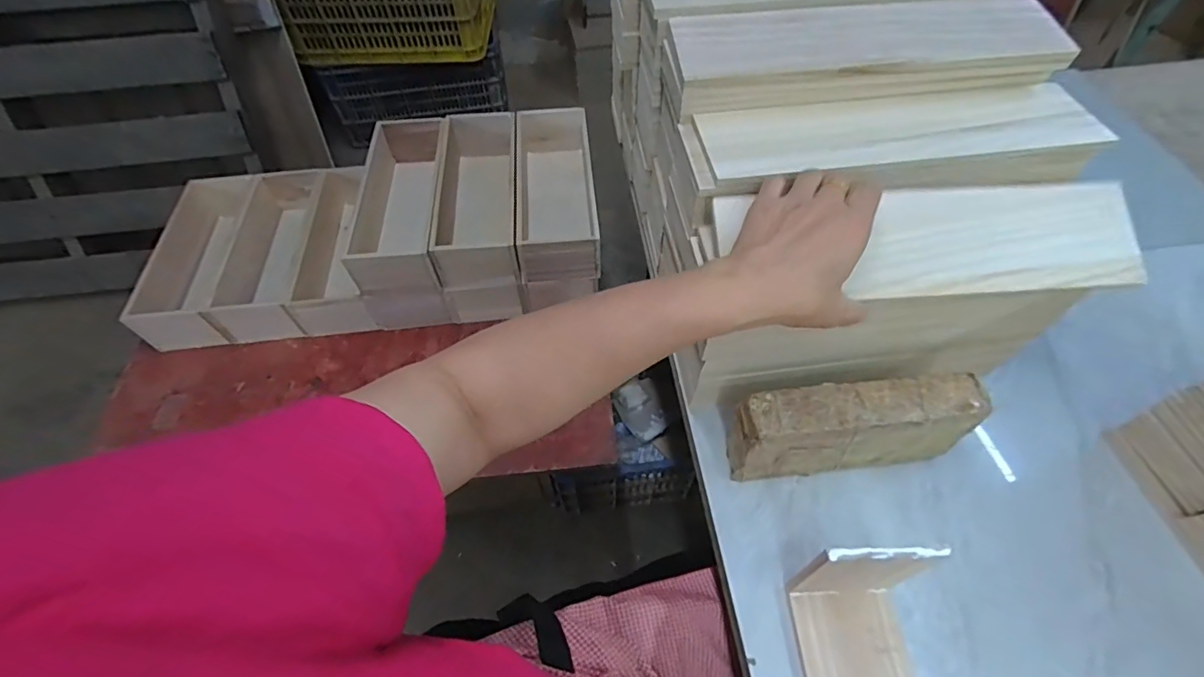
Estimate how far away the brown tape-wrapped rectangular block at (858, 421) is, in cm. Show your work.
Opposite edges: (726, 439), (991, 408)
Real size ≈ 24.7 cm
Size in the image = √((991 − 726)² + (439 − 408)²) = 267 px
Focal length ≈ 520 px
Distance = focal length × real size / size in the image = 520 × 24.7 / 267 = 48.1 cm
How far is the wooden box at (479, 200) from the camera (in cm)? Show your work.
Opposite edges: (471, 114), (474, 283)
Real size ≈ 29.7 cm
Size in the image = √((474 − 471)² + (283 − 114)²) = 169 px
Distance = focal length × real size / size in the image = 520 × 29.7 / 169 = 91.4 cm
